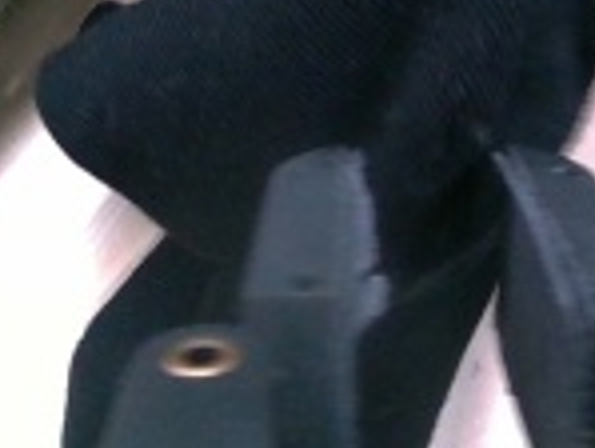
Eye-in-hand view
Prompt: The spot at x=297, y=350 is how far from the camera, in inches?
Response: It's about 2.8 in away.

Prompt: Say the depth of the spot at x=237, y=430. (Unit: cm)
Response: The spot at x=237, y=430 sits about 6.2 cm away.

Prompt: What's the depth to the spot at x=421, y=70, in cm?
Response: Its depth is about 11.7 cm.

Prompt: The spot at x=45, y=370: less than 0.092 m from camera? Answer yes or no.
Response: no

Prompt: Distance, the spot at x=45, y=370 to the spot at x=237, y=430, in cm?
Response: It's about 14.5 cm.

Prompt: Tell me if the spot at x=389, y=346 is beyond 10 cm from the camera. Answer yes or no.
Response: yes

